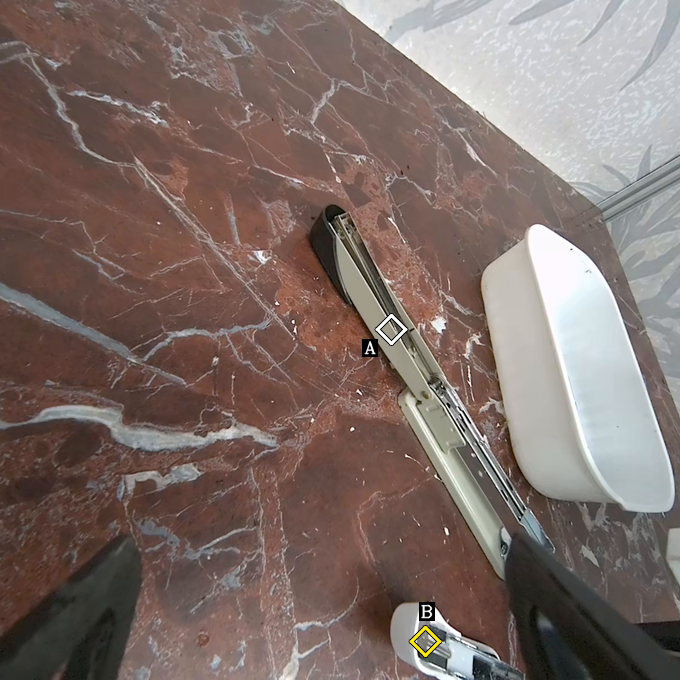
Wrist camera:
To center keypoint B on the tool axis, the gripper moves 0.054m to the right and 0.125m down.
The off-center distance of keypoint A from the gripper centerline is 0.052m to the right.
